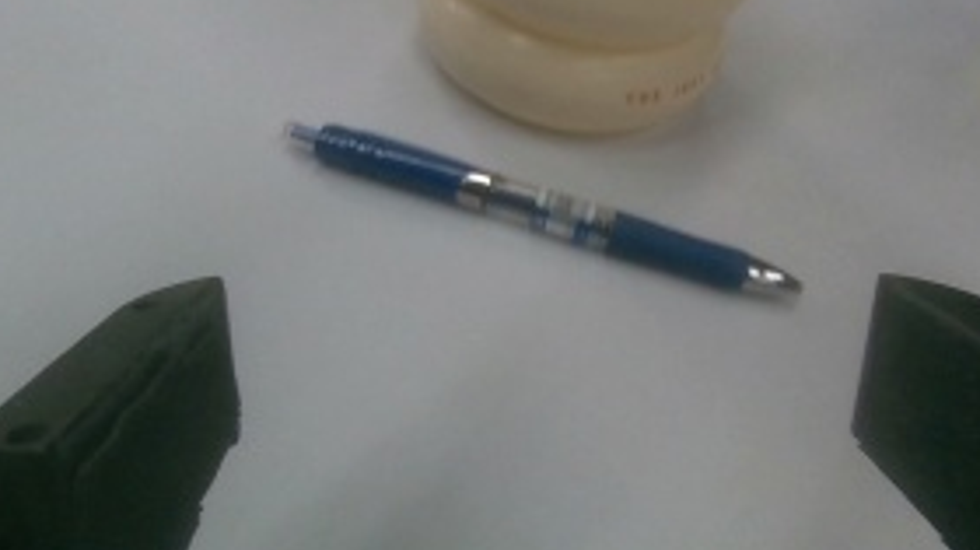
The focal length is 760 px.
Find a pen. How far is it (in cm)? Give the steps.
Pixel: (355, 152)
Edge pixels: (287, 128), (800, 292)
Span in pixels = sqrt((800 - 287)^2 + (292 - 128)^2) = 539 px
Real span: about 15.1 cm
Distance from the camera = focal length * real span / span in pixels = 760 * 15.1 / 539 = 21.3 cm
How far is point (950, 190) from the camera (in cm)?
25.4
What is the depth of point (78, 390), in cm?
6.7
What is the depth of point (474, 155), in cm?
23.1
